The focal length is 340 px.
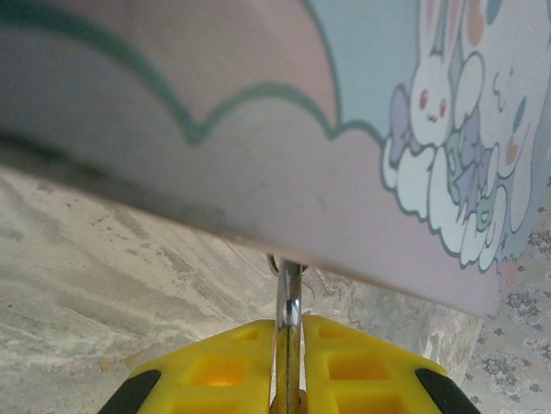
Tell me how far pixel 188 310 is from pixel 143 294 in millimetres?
19

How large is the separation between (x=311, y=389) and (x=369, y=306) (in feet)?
0.555

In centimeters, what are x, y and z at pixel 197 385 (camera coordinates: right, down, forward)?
(-1.5, 3.2, 6.1)

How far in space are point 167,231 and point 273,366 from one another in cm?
5.5

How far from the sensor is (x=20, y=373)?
0.083 metres

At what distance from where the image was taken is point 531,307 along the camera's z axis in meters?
0.550

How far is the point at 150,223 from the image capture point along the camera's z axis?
3.86 inches

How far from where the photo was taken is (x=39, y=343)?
84mm

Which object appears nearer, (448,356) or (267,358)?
(267,358)

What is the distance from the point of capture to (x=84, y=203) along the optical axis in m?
0.084

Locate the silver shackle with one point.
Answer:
[288,294]

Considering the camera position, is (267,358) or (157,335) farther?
(157,335)

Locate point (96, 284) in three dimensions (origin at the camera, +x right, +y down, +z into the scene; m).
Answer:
(-0.050, 0.021, 0.091)

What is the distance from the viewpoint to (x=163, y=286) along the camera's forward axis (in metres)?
0.106

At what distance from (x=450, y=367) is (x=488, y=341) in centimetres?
20.1

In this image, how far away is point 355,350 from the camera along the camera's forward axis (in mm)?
69

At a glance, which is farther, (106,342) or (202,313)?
(202,313)

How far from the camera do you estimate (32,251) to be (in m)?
0.079
